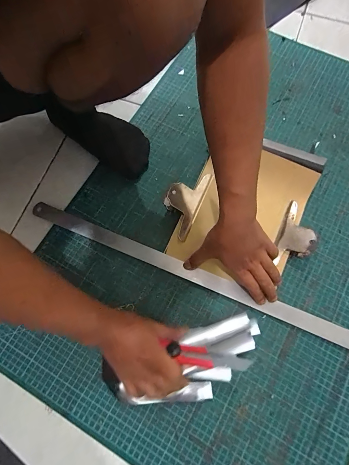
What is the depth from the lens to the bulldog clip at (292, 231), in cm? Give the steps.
Opposite edges: (296, 202), (275, 265)
True size parallel to the image plane ≈ 11.8 cm
Apparent size = √((296 - 275)² + (265 - 202)²) = 66 px
Focal length ≈ 250 px
Distance = focal length · true size / apparent size = 250 · 11.8 / 66 = 44.7 cm
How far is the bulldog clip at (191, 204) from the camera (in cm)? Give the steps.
Opposite edges: (209, 173), (180, 241)
True size parallel to the image plane ≈ 13.8 cm
Apparent size = √((209 - 180)² + (241 - 173)²) = 74 px
Distance = focal length · true size / apparent size = 250 · 13.8 / 74 = 46.6 cm
